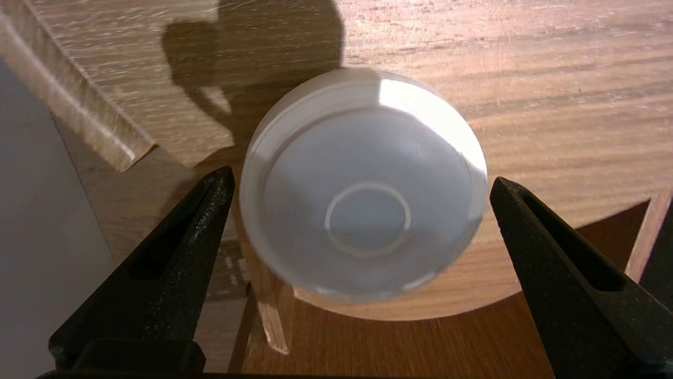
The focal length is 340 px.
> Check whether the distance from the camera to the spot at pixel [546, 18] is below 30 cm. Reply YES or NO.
YES
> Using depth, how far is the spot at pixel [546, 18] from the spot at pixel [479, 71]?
3.0 cm
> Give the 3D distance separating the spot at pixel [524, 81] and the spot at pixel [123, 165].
17.2 cm
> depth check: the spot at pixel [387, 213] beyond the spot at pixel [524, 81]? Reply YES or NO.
NO
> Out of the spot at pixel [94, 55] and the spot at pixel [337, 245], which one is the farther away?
The spot at pixel [94, 55]
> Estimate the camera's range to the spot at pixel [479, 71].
13.9 cm
